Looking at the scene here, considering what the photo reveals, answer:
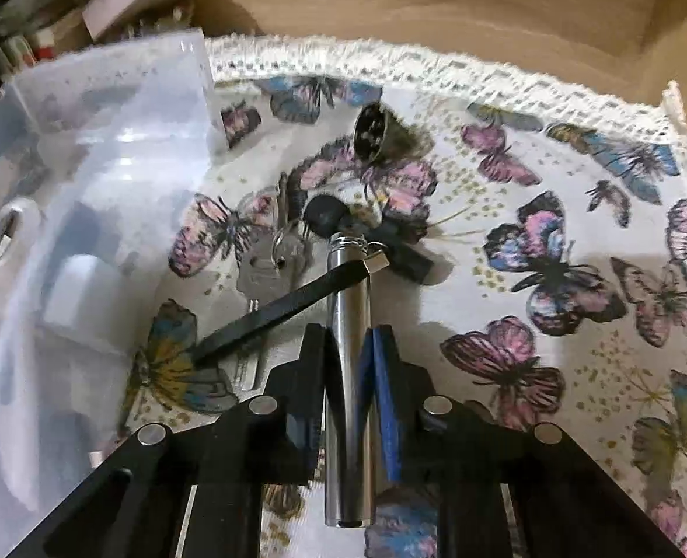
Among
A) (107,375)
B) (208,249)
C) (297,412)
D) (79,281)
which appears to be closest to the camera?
(297,412)

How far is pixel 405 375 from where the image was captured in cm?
9.2

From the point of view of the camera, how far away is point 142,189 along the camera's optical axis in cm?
17.9

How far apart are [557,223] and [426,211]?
0.239 feet

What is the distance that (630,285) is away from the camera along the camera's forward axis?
146mm

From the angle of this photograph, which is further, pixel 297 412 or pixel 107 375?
pixel 107 375

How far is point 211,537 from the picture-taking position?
0.148ft

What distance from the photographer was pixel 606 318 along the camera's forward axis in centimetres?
13.9

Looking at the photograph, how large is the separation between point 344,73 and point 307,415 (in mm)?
223

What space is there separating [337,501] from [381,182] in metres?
0.146

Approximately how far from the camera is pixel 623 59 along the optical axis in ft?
0.693

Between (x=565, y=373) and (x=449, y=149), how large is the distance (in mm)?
134

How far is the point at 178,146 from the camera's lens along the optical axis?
18.9 cm

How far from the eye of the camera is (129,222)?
167 millimetres

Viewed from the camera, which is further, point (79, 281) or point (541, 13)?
point (541, 13)

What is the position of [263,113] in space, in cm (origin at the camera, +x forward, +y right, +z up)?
(20.6, -5.1, 10.3)

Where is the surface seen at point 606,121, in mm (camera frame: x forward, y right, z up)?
(195, 196, 112)

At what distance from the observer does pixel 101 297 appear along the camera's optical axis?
11.2 centimetres

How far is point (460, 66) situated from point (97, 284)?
0.247 m

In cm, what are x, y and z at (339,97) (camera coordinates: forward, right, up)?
(21.5, -0.2, 11.8)

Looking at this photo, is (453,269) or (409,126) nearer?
(453,269)

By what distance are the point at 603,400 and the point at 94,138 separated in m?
0.326

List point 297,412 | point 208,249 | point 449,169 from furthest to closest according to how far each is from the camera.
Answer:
1. point 449,169
2. point 208,249
3. point 297,412
